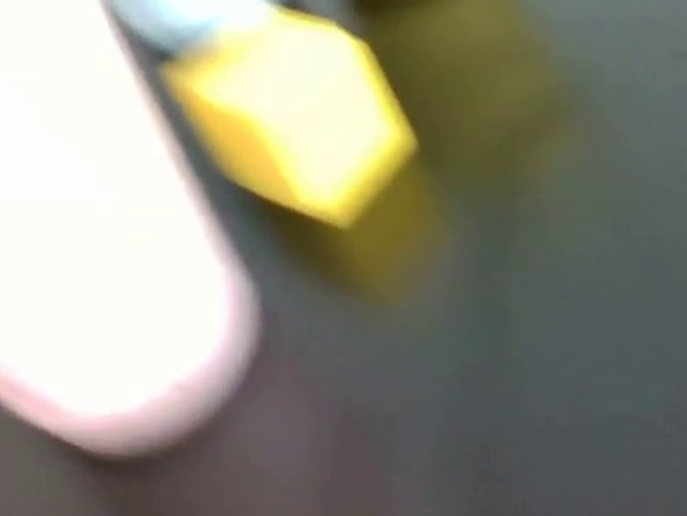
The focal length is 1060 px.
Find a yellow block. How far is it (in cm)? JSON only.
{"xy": [290, 103], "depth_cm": 26.8}
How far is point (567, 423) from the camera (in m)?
0.219
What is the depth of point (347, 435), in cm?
23.4
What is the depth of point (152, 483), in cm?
24.1
